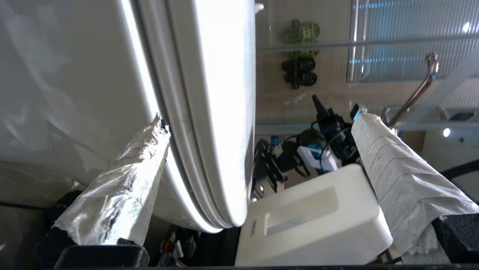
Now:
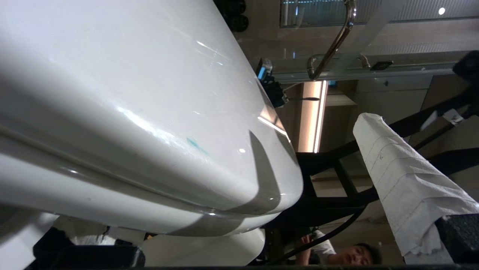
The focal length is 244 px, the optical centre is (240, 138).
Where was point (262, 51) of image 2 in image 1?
[330, 103]
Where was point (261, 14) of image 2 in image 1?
[329, 71]
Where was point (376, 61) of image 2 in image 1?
[456, 113]
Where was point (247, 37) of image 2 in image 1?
[315, 90]
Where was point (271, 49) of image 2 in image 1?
[336, 101]
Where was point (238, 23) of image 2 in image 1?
[308, 79]
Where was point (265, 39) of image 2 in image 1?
[331, 92]
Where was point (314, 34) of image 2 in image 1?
[380, 89]
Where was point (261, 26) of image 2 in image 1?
[328, 81]
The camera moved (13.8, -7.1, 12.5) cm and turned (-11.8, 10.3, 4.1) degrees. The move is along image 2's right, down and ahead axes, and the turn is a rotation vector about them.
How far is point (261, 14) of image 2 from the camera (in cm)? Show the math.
Match in image 1: (329, 71)
Lens distortion: small
With the camera's turn undone = (329, 71) rotated by (11.8, -10.3, -4.1) degrees = (280, 13)
Disparity in x = 280 - 261 = 19 px
Pixels from centre = 280 - 240 = 40 px
Depth = (focal length * move right - pixels from centre * move ahead) / disparity = (244 * 13.8 - 40 * 12.5) / 19 = (3367.2 - 500) / 19 = 2867.2 / 19 = 150.9 cm
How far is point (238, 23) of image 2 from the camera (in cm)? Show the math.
Match in image 1: (308, 79)
Lens distortion: small
With the camera's turn undone = (308, 79) rotated by (11.8, -10.3, -4.1) degrees = (259, 22)
Disparity in x = 259 - 238 = 21 px
Pixels from centre = 259 - 240 = 19 px
Depth = (focal length * move right - pixels from centre * move ahead) / disparity = (244 * 13.8 - 19 * 12.5) / 21 = (3367.2 - 237.5) / 21 = 3129.7 / 21 = 149.0 cm
